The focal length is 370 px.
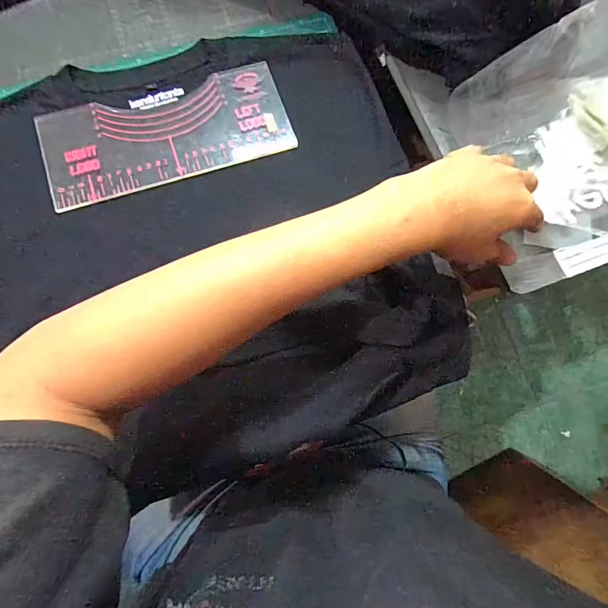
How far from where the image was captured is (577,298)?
4.301 ft

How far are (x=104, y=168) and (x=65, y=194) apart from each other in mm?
47

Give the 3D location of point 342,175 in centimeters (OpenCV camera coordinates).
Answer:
(4.3, -14.4, 41.0)

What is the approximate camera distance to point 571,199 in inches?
16.09

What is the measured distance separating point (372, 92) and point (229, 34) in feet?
0.618

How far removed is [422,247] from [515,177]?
102 millimetres

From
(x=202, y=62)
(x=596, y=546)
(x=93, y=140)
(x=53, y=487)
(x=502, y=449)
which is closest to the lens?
(x=53, y=487)

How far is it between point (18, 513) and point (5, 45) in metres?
0.541

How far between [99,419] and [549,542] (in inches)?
40.27

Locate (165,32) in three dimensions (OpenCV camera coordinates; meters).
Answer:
(-0.167, -0.327, 0.443)

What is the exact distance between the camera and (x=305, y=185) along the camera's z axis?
406 millimetres

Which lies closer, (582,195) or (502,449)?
(582,195)

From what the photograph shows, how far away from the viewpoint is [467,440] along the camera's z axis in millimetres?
1194

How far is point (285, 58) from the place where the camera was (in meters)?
0.426

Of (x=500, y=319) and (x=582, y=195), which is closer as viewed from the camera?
(x=582, y=195)

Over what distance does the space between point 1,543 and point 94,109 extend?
411mm

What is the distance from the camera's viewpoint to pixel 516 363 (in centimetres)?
123.1

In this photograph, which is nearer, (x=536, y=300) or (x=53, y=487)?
(x=53, y=487)

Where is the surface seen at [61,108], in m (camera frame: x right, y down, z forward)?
(-0.264, -0.213, 0.400)

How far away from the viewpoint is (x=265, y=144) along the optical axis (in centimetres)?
39.9

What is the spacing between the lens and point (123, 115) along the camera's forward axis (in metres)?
0.401

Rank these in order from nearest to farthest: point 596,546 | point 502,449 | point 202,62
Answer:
point 202,62, point 596,546, point 502,449

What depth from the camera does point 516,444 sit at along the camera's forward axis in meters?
1.190
